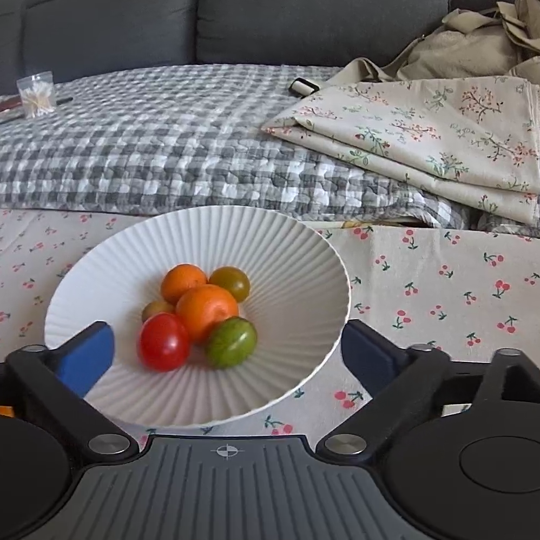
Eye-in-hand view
Can you tell whether the dark tomato seen at (x=163, y=342) is broader than 1.8 inches? Reply YES or NO. Answer: NO
what is distance of the cherry-print cloth seen at (x=469, y=293) to the camera
Give it in inches. Answer: 10.6
How much is the distance from the cherry-print cloth seen at (x=469, y=293) to the orange tomato seen at (x=180, y=278)? Give it in inches. Answer: 8.7
